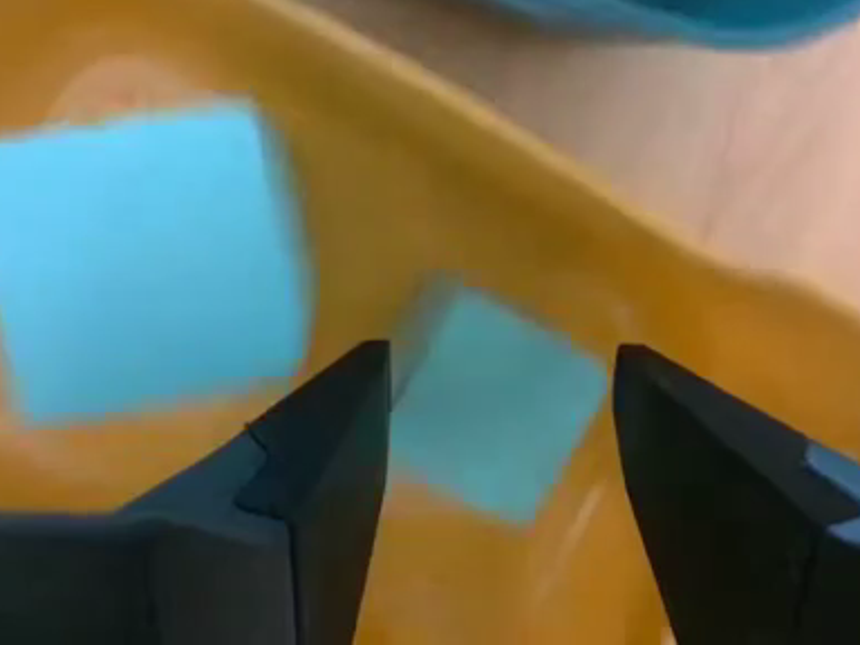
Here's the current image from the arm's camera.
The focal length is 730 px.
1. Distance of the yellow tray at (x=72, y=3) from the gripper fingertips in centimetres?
10.7
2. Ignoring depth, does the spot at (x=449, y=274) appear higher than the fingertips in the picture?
yes
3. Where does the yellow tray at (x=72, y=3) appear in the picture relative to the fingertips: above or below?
above
